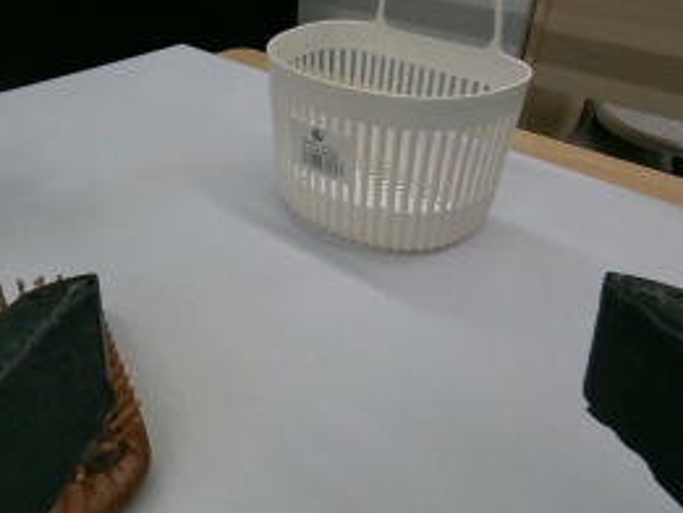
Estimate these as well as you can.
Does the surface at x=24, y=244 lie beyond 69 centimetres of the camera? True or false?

false

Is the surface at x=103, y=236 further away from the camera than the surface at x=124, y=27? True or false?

false

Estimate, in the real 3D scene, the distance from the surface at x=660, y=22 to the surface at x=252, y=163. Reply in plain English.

119.3 centimetres

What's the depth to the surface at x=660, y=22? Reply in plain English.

Roughly 127.1 centimetres.

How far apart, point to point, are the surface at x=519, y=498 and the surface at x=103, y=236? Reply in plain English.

Roughly 27.6 centimetres.

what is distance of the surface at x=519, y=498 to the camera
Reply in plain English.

I'd say 22.5 centimetres.

